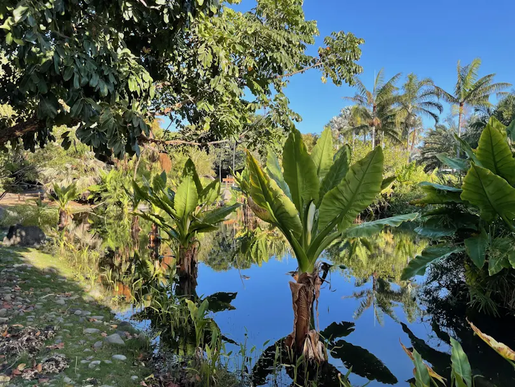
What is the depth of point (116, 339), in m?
2.410
